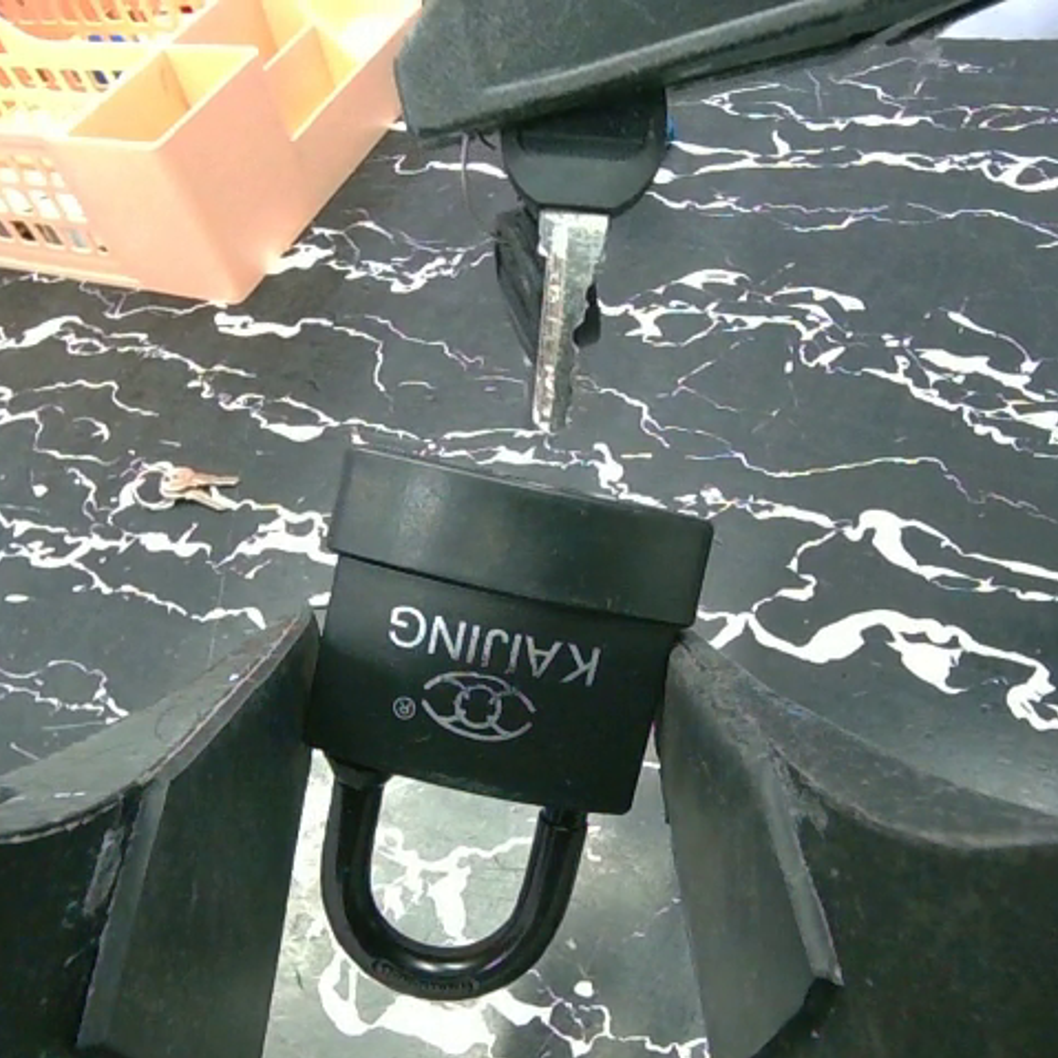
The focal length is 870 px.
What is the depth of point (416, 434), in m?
0.36
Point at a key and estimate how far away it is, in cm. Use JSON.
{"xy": [586, 164], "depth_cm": 13.7}
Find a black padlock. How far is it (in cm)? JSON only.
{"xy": [506, 617], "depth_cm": 12.3}
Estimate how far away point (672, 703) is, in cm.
12.3
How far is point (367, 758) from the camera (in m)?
0.09
